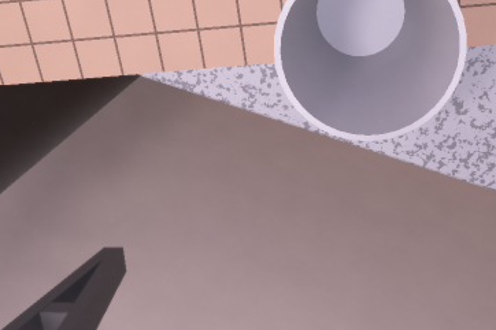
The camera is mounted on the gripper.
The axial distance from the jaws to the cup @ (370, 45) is 25.5 centimetres.
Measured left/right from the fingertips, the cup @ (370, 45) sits 3.3 centimetres to the right.
